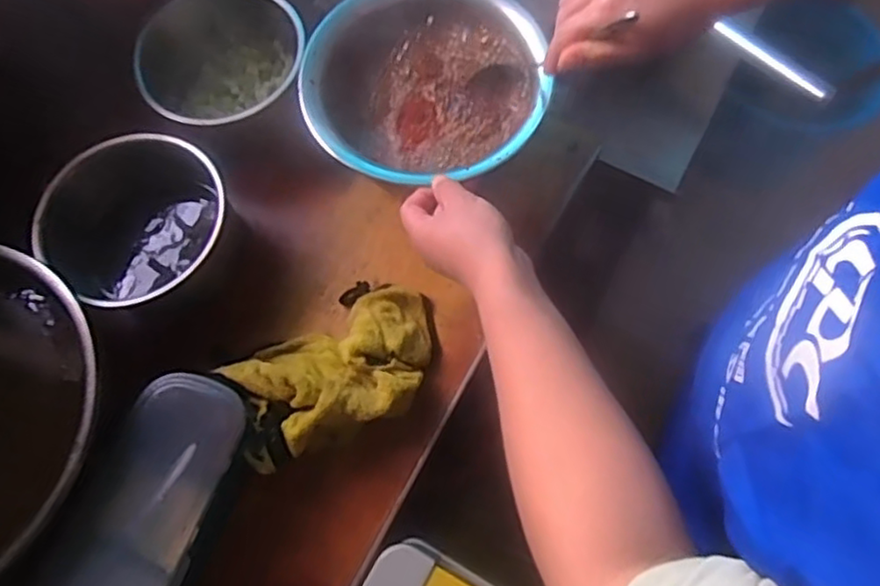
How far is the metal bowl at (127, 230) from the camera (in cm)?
58.9
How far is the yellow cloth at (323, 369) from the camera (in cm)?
55.9
